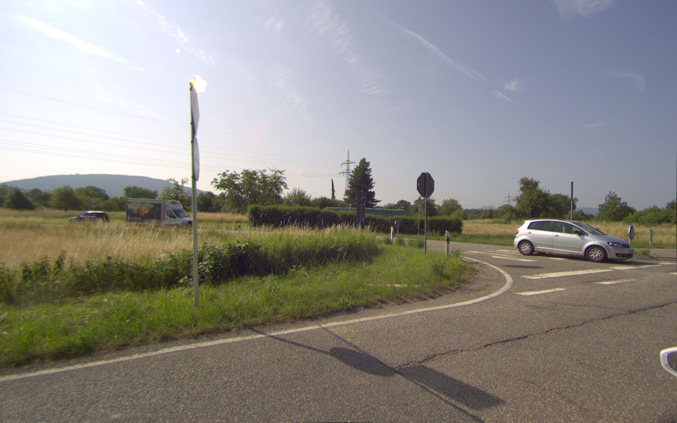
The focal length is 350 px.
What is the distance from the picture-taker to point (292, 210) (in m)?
37.7

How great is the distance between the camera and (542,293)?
6856 millimetres

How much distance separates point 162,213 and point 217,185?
24.3 meters

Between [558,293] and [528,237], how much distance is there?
8933 millimetres

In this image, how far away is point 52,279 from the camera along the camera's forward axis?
5.67m

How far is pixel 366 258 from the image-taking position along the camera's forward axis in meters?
10.6

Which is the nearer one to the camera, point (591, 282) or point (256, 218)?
point (591, 282)

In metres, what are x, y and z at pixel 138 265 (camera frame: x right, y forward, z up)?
(-3.86, 6.62, -0.95)

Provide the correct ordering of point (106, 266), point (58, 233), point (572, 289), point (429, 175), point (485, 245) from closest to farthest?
point (106, 266) → point (572, 289) → point (429, 175) → point (485, 245) → point (58, 233)

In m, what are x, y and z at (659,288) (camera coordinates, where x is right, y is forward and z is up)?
(7.14, 7.79, -1.60)

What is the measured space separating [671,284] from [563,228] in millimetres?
6593

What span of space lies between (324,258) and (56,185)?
8816cm

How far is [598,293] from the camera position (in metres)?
7.08

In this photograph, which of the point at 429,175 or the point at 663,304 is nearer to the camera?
the point at 663,304

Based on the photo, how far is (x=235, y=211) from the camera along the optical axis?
47205 mm

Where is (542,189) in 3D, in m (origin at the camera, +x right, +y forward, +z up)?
(34.73, 59.84, 4.14)

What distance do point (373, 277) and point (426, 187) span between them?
7.03 metres

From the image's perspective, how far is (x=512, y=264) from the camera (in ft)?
37.5

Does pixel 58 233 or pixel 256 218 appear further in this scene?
pixel 256 218

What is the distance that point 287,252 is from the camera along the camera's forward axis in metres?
8.54

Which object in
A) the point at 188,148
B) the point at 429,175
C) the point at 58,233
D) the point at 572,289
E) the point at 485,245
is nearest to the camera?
the point at 188,148

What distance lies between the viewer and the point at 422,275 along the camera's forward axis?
25.7ft

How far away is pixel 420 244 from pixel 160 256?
11.5 m
